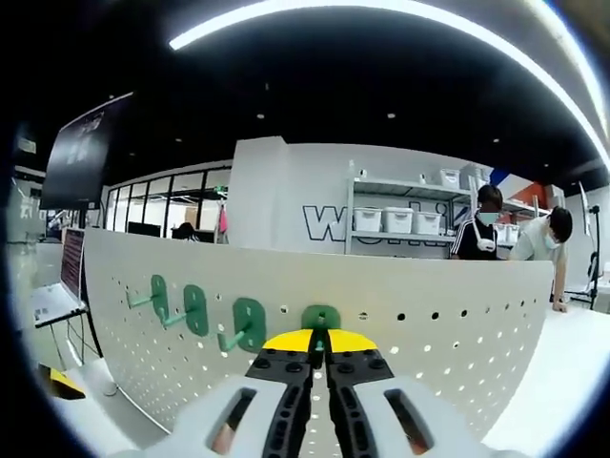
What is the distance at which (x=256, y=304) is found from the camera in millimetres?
128

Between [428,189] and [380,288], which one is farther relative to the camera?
[428,189]

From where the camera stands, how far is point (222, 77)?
161.7 centimetres

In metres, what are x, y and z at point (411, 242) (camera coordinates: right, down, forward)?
(1.219, 0.104, 2.403)

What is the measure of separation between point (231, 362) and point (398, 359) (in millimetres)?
130

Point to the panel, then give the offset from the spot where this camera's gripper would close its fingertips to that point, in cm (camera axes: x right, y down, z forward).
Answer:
[457,323], offset (9.0, 0.9, -1.8)

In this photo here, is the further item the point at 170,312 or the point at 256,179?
the point at 256,179

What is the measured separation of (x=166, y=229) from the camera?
350.6 cm

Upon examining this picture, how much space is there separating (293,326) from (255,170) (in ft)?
9.407

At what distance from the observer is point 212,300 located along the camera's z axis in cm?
13.3

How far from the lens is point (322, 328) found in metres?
0.121

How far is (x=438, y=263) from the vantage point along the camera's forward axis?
0.115 metres

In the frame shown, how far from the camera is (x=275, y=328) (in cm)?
12.6

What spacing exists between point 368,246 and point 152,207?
4788 mm

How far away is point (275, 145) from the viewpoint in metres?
2.690

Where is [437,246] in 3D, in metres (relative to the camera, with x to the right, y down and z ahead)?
(1.608, 0.159, 2.356)

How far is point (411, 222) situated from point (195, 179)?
154.14 inches

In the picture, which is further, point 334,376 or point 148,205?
point 148,205
